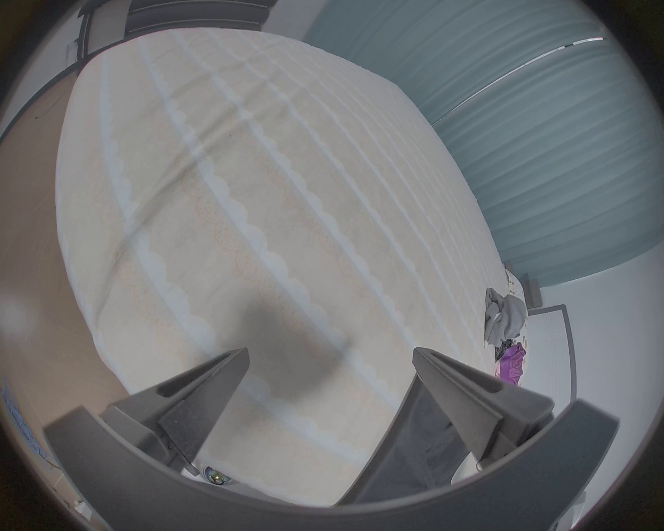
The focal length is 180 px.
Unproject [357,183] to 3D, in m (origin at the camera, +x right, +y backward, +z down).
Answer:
(0.037, -0.233, -0.114)

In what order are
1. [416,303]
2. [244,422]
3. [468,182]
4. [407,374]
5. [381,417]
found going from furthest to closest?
[468,182]
[416,303]
[407,374]
[381,417]
[244,422]

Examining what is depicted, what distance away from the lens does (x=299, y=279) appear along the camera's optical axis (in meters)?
0.155

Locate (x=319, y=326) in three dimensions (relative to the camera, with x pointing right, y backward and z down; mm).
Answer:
(-10, -153, 54)

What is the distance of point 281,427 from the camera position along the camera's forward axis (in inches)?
4.34

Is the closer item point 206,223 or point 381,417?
point 206,223

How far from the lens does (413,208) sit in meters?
0.305

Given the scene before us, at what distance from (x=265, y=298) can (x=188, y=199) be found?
103mm

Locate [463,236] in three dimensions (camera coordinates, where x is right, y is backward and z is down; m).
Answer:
(0.400, -0.460, -0.088)

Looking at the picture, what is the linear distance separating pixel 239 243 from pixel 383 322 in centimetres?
16.9

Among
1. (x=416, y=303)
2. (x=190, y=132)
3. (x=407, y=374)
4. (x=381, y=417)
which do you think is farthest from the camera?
(x=416, y=303)

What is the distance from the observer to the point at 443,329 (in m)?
0.268

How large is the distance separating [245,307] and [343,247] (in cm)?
11.4

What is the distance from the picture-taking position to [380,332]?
190 mm

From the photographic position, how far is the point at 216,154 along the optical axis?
5.37 inches

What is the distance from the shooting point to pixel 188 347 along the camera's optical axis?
95 millimetres

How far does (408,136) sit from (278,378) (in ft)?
2.061

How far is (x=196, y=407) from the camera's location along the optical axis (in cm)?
4.4

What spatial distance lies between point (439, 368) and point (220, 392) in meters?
0.098

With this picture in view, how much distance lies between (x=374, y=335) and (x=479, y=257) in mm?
615

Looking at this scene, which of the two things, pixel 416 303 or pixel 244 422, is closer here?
pixel 244 422

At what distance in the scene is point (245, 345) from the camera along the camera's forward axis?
11.7cm

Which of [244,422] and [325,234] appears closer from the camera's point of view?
[244,422]
